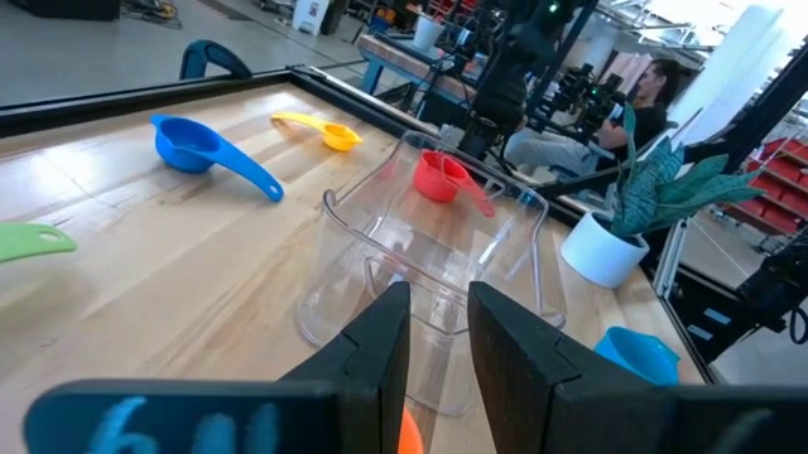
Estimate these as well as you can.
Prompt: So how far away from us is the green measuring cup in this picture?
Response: Roughly 23.7 centimeters.

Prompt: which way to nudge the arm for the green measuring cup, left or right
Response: From what I can see, left.

